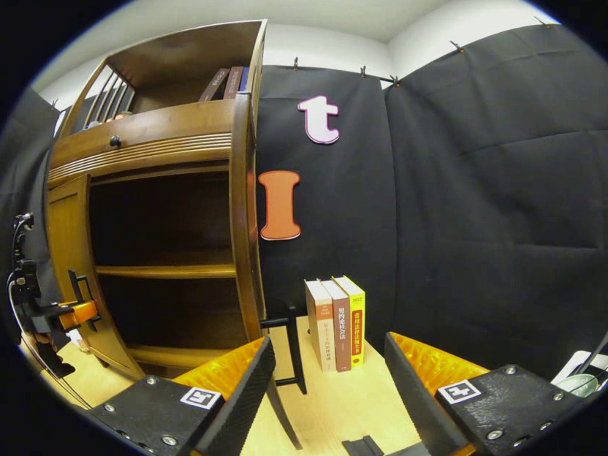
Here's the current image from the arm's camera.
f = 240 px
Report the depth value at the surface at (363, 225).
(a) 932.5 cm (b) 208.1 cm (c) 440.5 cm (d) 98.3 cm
d
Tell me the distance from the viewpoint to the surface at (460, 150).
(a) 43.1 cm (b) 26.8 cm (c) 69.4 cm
c
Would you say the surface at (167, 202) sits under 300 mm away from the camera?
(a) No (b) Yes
a
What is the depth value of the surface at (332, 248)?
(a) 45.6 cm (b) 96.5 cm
b
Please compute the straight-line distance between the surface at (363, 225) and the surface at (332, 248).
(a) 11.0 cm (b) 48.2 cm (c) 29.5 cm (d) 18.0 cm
d
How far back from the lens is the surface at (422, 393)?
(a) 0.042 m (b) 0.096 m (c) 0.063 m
c
